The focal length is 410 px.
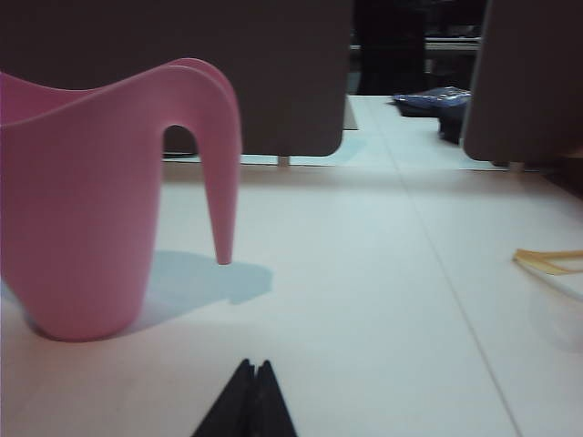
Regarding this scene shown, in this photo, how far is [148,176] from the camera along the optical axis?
0.269 metres

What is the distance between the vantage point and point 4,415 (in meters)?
0.276

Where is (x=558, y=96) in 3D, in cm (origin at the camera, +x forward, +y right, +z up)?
(64.1, 40.4, 18.7)

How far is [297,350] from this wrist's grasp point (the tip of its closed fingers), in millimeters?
250

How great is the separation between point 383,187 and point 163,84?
472mm

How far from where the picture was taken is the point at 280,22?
0.623m

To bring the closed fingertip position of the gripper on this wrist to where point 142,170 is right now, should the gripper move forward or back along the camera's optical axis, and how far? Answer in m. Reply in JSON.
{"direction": "forward", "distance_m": 0.165}

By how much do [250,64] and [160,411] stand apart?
527 mm

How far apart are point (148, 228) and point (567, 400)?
1.065ft

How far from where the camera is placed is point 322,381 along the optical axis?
30.7cm

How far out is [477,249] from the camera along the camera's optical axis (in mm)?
485

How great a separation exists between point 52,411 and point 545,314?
16.05 inches

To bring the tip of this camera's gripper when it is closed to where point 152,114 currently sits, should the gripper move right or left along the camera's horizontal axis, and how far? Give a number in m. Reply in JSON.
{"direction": "left", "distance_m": 0.075}

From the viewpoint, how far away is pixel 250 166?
0.734m

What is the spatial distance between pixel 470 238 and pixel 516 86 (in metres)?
0.294

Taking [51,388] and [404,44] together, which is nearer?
[51,388]

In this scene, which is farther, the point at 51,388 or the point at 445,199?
the point at 445,199

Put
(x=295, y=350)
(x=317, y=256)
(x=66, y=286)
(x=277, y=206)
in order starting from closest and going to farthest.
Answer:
(x=66, y=286), (x=295, y=350), (x=317, y=256), (x=277, y=206)

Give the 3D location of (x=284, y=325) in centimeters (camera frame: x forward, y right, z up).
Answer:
(36.2, -1.1, -9.5)

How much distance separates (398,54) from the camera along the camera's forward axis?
2707 mm

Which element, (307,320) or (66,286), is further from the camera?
(307,320)

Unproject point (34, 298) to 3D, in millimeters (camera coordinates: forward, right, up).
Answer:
(300, -189, -58)

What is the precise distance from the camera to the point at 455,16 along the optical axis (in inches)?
128.51

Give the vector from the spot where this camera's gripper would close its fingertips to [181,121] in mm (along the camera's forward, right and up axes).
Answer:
(161, -62, 96)

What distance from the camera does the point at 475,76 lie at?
64.7 centimetres

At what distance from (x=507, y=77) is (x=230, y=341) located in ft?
1.887

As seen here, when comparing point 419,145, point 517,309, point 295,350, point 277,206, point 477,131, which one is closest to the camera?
point 295,350
